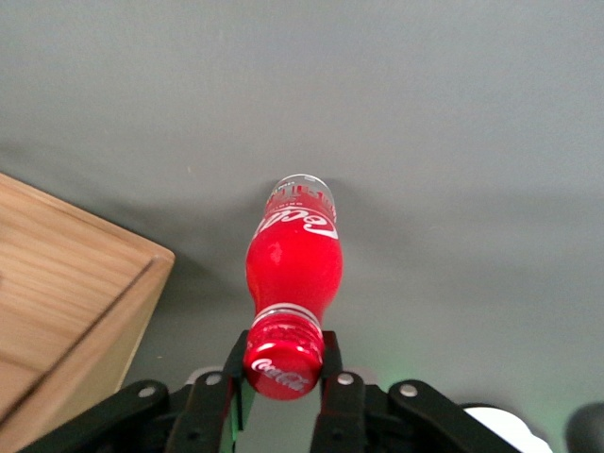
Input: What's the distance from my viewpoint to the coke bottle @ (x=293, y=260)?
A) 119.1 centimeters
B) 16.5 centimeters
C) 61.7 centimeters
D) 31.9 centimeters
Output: B
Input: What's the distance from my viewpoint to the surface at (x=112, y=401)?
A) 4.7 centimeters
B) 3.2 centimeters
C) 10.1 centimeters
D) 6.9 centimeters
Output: C
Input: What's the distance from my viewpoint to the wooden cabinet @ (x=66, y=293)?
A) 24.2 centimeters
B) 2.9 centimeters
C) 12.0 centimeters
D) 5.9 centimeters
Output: A
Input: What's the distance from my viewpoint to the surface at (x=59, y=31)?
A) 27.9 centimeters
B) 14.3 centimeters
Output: A
